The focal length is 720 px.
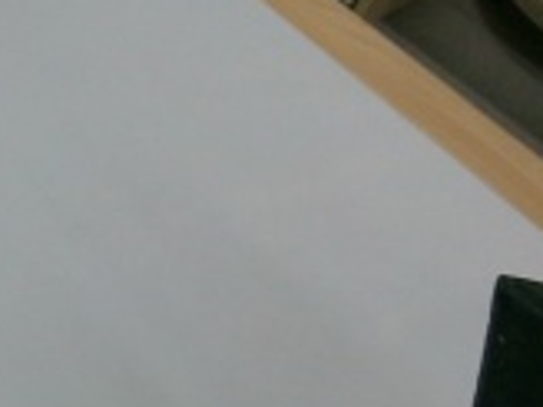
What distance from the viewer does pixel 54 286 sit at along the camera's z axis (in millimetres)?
282

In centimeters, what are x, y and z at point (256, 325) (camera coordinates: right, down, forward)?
(-0.7, 5.3, 31.0)

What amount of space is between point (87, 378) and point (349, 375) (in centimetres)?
11.3

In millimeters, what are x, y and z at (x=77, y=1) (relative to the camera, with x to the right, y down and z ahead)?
(-110, -115, 404)

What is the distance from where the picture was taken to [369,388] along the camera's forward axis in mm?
312

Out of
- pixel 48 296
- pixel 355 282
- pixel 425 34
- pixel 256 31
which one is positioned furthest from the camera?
pixel 425 34

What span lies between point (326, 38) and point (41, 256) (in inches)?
11.19

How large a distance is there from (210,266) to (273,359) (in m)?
0.05

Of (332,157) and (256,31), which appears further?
(256,31)

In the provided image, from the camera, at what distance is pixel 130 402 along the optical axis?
26.4 centimetres

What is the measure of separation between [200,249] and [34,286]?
79mm

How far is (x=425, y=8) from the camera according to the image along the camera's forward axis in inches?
72.62

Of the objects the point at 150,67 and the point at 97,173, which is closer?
the point at 97,173

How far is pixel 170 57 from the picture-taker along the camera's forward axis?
402mm

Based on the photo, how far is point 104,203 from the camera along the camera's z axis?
1.050 ft

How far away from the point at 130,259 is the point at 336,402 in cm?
10.4

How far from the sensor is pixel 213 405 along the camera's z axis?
10.91 inches

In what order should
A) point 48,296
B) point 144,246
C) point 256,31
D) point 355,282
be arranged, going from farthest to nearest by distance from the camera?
point 256,31, point 355,282, point 144,246, point 48,296

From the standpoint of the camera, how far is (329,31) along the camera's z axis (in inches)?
20.12

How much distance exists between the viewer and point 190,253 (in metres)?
0.32

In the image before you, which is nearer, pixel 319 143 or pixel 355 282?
pixel 355 282

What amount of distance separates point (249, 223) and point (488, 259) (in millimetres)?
129

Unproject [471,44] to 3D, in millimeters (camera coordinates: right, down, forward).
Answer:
(443, -358, 1804)
